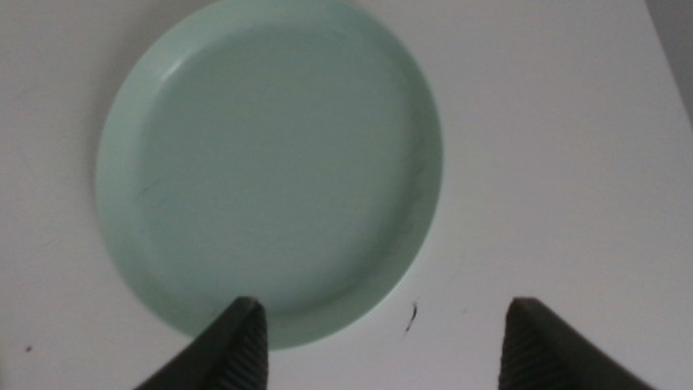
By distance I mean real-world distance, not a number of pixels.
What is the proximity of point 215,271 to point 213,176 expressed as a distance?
0.054 meters

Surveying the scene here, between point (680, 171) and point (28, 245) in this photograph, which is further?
point (28, 245)

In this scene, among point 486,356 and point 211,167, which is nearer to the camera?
point 486,356

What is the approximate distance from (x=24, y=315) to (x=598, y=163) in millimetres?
331

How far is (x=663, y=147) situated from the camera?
0.299 m

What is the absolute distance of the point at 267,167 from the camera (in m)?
0.335

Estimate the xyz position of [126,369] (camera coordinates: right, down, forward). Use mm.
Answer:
(-123, 97, 339)

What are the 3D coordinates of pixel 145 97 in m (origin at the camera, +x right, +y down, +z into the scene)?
(-0.118, -0.057, 0.352)

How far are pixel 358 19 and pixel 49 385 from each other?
270 millimetres

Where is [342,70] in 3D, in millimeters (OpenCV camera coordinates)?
(-2, -69, 332)

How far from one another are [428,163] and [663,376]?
0.152 metres

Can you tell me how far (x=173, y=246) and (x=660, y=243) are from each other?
0.257 meters

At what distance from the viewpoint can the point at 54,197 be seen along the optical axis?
1.182ft

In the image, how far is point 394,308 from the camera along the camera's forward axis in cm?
31.5

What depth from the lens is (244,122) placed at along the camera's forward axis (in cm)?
34.0

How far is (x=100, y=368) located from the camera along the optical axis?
1.121ft

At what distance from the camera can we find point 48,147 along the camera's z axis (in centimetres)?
36.5

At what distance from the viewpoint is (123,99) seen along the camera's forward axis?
1.153 feet

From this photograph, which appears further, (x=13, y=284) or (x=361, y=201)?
(x=13, y=284)

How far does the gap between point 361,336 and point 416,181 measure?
0.087 metres

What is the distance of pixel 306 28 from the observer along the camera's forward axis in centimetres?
33.8
